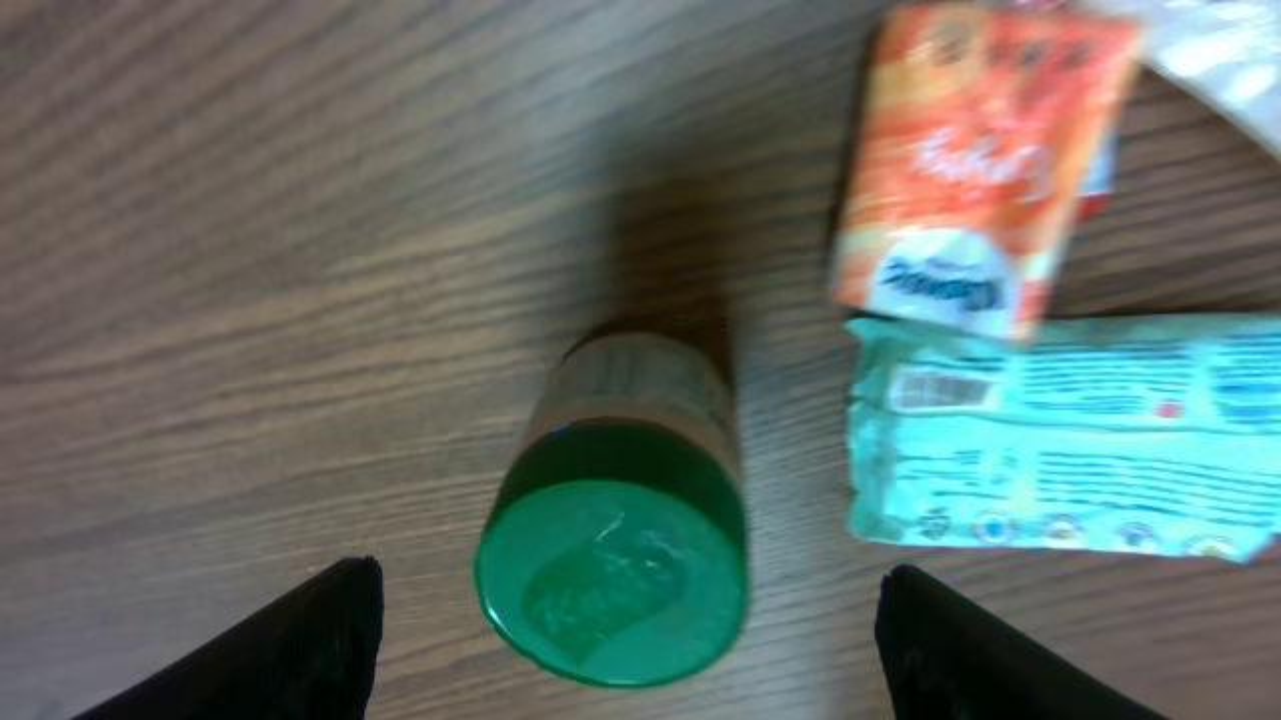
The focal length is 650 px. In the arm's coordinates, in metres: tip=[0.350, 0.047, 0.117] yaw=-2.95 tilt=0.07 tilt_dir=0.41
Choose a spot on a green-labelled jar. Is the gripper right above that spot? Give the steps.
Green-labelled jar: pixel (611, 557)
Where the gripper would land: (665, 297)
Offset right in the picture ≈ -0.008 m
Offset up in the picture ≈ -0.031 m
Picture right, in the arm's axes = (cos(yaw), sin(yaw)) = (cos(-2.95), sin(-2.95)) = (-0.982, -0.190)
Picture up, in the arm's axes = (-sin(yaw), cos(yaw)) = (0.190, -0.982)
Move = offset right × picture right + offset up × picture up = -0.008 × (-0.982, -0.190) + (-0.031) × (0.190, -0.982) = (0.002, 0.032) m
Goal = tip + move = (0.350, 0.047) + (0.002, 0.032) = (0.352, 0.079) m
Length of the move = √(0.002² + 0.032²) = 0.032 m
Lined up (within 0.02 m)? 0.032 ≥ 0.02, so no
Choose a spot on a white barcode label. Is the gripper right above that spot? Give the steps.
White barcode label: pixel (927, 389)
Where the gripper would land: (665, 297)
Offset right in the picture ≈ 0.080 m
Offset up in the picture ≈ -0.020 m
Picture right, in the arm's axes = (cos(yaw), sin(yaw)) = (cos(-2.95), sin(-2.95)) = (-0.982, -0.190)
Picture up, in the arm's axes = (-sin(yaw), cos(yaw)) = (0.190, -0.982)
Move = offset right × picture right + offset up × picture up = 0.080 × (-0.982, -0.190) + (-0.020) × (0.190, -0.982) = (-0.082, 0.004) m
Goal = tip + move = (0.350, 0.047) + (-0.082, 0.004) = (0.268, 0.051) m
Length of the move = √((-0.082)² + 0.004²) = 0.082 m
Lined up (within 0.02 m)? 0.082 ≥ 0.02, so no
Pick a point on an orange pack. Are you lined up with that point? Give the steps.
Orange pack: pixel (997, 89)
Where the gripper would land: (665, 297)
Offset right in the picture ≈ 0.076 m
Offset up in the picture ≈ 0.065 m
Picture right, in the arm's axes = (cos(yaw), sin(yaw)) = (cos(-2.95), sin(-2.95)) = (-0.982, -0.190)
Picture up, in the arm's axes = (-sin(yaw), cos(yaw)) = (0.190, -0.982)
Move = offset right × picture right + offset up × picture up = 0.076 × (-0.982, -0.190) + 0.065 × (0.190, -0.982) = (-0.062, -0.078) m
Goal = tip + move = (0.350, 0.047) + (-0.062, -0.078) = (0.288, -0.031) m
Length of the move = √((-0.062)² + (-0.078)²) = 0.100 m
Lined up (within 0.02 m)? 0.100 ≥ 0.02, so no
